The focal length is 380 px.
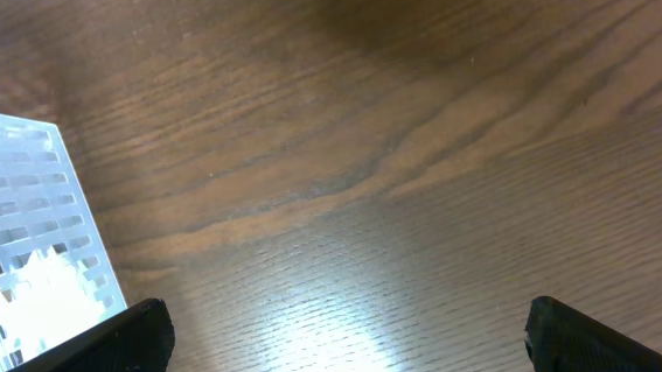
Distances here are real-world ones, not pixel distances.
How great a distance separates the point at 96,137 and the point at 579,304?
1.047ft

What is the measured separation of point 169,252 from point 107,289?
4.5 cm

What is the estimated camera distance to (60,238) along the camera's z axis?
220mm

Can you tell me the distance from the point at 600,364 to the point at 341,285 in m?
0.176

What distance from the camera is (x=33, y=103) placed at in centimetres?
24.7

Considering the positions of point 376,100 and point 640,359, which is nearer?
point 640,359

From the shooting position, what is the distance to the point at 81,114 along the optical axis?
0.803 feet

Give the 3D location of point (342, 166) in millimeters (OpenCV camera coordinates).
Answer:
(7, -12, 231)

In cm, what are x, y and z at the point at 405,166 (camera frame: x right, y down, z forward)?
(4.5, -1.2, 22.7)

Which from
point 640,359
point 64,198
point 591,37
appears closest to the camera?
point 640,359

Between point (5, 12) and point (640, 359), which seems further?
point (5, 12)

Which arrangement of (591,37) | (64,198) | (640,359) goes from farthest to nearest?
(64,198), (591,37), (640,359)

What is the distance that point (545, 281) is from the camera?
22.4 centimetres

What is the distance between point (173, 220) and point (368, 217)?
0.125 metres

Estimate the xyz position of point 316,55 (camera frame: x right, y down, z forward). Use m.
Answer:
(-0.008, -0.078, 0.227)

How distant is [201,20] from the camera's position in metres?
0.232

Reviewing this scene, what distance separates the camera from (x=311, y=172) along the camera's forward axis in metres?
0.233

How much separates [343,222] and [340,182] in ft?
0.081

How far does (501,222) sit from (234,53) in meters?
0.191

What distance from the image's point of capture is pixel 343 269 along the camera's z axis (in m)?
0.236

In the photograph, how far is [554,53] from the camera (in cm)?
21.3

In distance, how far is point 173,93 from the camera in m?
0.238
